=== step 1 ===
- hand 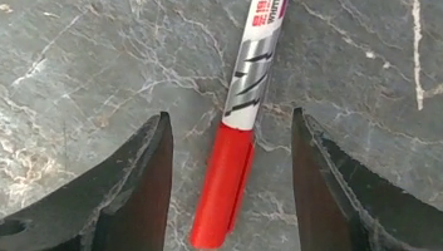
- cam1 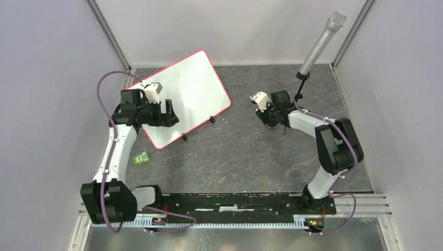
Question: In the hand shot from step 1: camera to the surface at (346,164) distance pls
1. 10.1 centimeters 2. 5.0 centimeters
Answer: 1. 10.1 centimeters

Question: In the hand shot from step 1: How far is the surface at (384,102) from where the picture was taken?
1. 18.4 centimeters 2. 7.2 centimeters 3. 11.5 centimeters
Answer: 1. 18.4 centimeters

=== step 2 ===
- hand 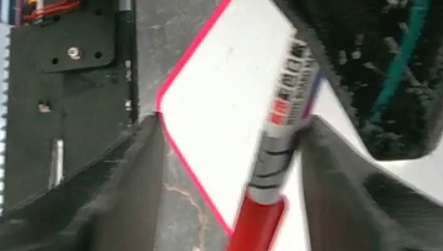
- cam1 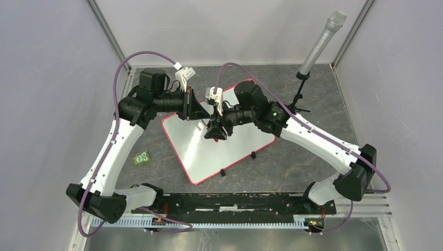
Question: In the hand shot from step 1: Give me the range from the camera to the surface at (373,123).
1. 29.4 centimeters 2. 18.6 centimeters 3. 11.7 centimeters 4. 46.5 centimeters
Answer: 2. 18.6 centimeters

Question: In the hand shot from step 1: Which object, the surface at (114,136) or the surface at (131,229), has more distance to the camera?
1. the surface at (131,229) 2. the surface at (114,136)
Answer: 2. the surface at (114,136)

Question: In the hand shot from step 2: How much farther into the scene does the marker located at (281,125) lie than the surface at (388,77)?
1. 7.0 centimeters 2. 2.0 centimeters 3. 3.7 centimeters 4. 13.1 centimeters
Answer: 3. 3.7 centimeters

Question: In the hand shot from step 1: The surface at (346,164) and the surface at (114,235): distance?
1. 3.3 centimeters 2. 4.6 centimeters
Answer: 2. 4.6 centimeters

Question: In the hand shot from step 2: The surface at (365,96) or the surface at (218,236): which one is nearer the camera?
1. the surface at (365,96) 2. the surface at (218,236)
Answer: 1. the surface at (365,96)

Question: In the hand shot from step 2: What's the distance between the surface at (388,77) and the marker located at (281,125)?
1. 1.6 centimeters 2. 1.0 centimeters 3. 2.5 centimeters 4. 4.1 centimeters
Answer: 4. 4.1 centimeters

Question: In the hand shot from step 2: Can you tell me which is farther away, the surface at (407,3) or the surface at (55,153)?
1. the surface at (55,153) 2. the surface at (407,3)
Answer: 1. the surface at (55,153)

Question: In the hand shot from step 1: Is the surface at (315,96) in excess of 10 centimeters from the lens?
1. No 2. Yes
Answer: 2. Yes

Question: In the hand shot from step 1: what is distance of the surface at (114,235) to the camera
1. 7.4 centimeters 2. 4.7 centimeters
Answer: 1. 7.4 centimeters

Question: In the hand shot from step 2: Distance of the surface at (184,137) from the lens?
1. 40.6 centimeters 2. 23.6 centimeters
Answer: 1. 40.6 centimeters

